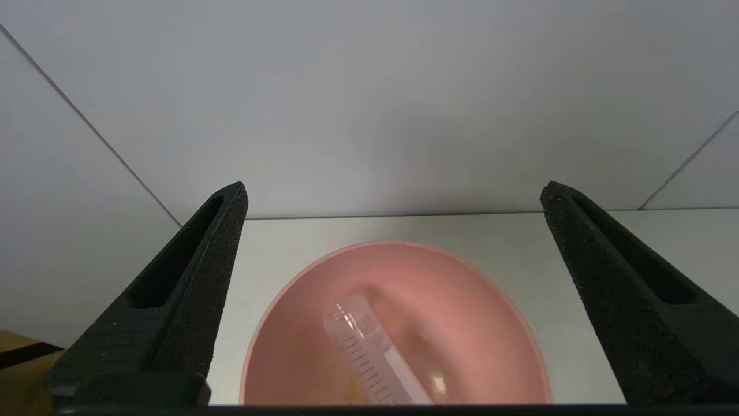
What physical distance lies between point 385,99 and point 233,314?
0.196 meters

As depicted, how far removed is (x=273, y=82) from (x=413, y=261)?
0.133 m

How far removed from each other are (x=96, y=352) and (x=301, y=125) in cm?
19.0

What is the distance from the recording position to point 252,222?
1.056ft

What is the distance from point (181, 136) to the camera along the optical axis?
245 mm

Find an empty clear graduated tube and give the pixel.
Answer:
[366, 349]

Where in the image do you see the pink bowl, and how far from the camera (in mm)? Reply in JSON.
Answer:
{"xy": [491, 323], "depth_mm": 211}

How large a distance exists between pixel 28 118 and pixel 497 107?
0.290 m

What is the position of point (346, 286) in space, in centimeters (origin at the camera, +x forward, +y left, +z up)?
(23.7, 1.3, -5.1)

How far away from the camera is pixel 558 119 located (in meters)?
0.229

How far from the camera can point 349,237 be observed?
0.309 metres

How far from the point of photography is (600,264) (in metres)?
0.087

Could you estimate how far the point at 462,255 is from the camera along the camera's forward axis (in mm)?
294

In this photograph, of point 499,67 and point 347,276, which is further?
point 347,276

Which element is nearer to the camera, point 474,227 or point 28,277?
point 474,227

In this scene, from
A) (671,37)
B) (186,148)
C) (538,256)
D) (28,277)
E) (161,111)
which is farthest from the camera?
(28,277)

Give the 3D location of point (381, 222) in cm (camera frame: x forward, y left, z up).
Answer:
(31.5, -1.4, -1.5)

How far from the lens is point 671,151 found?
0.826 feet

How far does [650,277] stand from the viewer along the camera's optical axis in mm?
81
